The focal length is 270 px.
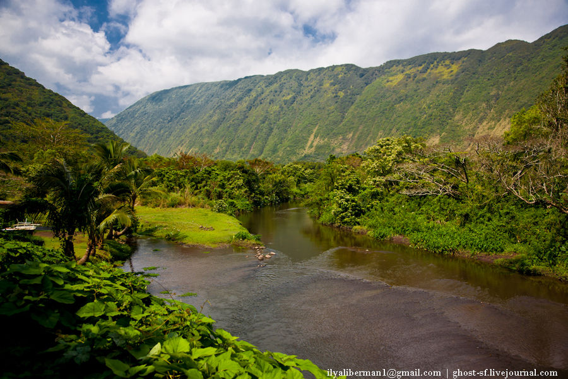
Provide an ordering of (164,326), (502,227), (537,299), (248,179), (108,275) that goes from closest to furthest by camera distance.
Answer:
(164,326)
(108,275)
(537,299)
(502,227)
(248,179)

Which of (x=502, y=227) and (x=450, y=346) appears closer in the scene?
(x=450, y=346)

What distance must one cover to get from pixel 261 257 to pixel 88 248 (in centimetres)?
959

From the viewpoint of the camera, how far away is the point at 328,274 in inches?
603

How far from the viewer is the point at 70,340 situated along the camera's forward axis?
1.89 metres

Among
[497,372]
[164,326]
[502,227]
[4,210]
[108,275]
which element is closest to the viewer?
[164,326]

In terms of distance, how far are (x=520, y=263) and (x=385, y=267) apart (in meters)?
7.25

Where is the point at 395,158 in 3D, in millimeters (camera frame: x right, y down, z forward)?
(11924, -3277, 29203)

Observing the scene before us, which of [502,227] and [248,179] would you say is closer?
[502,227]

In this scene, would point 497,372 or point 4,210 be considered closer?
point 497,372

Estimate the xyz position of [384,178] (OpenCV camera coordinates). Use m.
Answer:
(10.23, -1.12, 27.73)

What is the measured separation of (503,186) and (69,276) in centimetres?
2325

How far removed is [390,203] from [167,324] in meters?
26.1

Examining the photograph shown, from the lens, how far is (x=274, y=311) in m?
11.0

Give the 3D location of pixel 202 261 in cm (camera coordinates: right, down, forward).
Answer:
(-494, 437, 1662)

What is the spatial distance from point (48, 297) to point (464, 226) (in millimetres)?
23685

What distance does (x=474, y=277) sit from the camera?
14.8m

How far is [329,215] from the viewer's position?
3059 cm

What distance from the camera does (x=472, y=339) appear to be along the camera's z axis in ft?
30.1

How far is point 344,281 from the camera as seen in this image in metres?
14.2

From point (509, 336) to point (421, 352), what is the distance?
3.52 metres

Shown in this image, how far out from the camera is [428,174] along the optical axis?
24859 millimetres

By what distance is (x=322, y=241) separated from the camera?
23.5m
